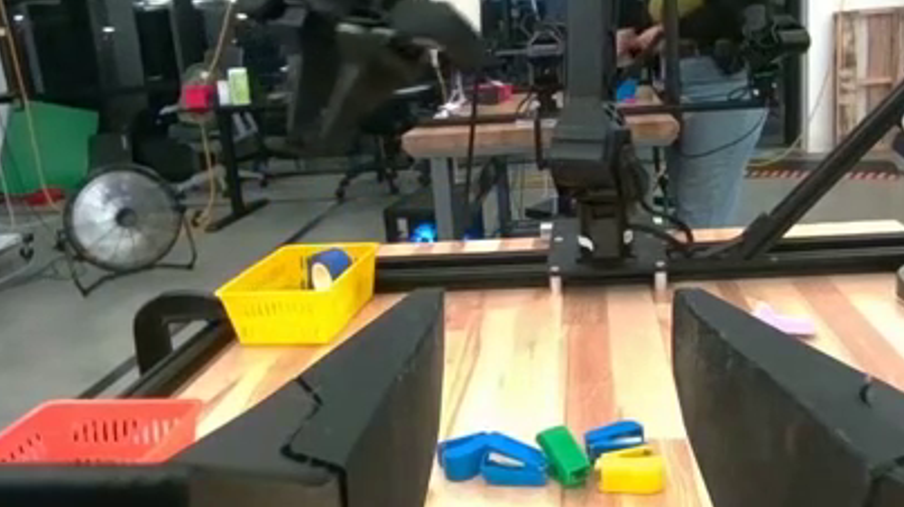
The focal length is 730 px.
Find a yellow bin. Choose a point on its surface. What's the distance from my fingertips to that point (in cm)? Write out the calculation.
Where the fingertips would meet: pixel (563, 318), depth ≈ 11.0 cm
Yellow bin: pixel (279, 310), depth ≈ 66.2 cm
Ahead = object depth - fingertip depth = 66.2 - 11.0 = 55.2 cm
Right of the fingertips ≈ -20.8 cm
Down from the fingertips ≈ 9.0 cm
Distance = √(ahead² + right² + down²) = √(55.2² + (-20.8)² + 9.0²) = 59.7 cm
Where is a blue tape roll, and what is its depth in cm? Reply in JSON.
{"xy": [328, 263], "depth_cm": 74.6}
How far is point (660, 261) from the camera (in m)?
0.743
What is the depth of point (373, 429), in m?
0.065
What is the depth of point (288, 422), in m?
0.064
